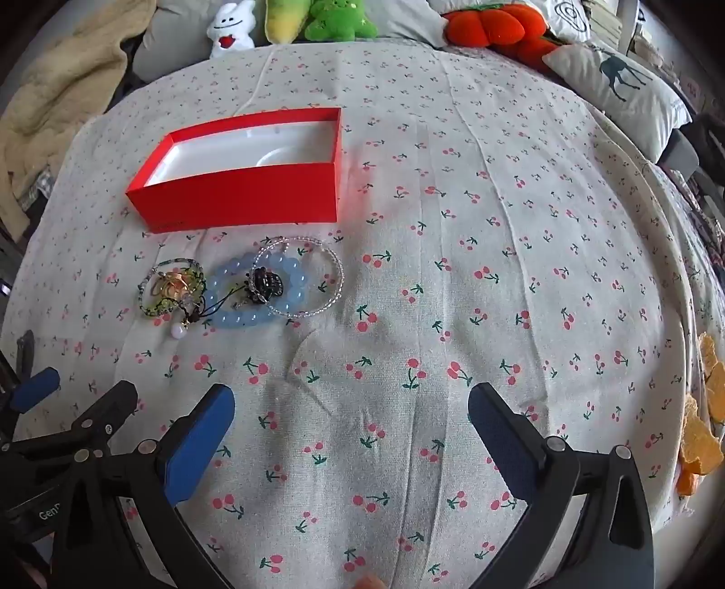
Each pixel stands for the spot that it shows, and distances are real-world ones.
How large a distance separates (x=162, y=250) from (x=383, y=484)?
0.24 m

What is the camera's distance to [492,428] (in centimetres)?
8.2

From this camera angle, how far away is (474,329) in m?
0.17

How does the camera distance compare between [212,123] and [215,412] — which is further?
[212,123]

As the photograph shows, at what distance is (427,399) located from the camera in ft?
0.46

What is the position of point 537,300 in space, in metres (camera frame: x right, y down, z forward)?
(0.135, -0.004, 0.174)

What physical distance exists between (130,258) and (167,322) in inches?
3.65

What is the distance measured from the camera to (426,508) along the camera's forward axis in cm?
11.4

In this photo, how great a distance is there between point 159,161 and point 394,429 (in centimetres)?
29.9

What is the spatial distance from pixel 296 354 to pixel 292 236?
3.68 inches

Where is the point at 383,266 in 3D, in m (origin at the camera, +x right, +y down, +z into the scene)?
(0.019, -0.027, 0.185)

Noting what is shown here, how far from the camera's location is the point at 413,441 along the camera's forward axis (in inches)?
5.18

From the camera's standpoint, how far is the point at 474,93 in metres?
0.31

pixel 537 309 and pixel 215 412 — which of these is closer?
pixel 215 412

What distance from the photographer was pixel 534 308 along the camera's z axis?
0.17m

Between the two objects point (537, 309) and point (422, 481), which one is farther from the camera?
point (537, 309)

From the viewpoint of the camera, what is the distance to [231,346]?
16.3 centimetres

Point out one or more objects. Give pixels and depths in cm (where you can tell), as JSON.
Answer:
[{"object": "pale blue bead bracelet", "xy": [251, 317]}, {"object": "beige blanket", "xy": [50, 103]}, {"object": "pink pearl pendant", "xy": [179, 331], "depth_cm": 16.6}, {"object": "open red box", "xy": [244, 195], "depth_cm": 18.4}, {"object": "clear crystal bracelet", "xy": [340, 277]}, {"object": "deer-print pillow", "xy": [621, 86]}]
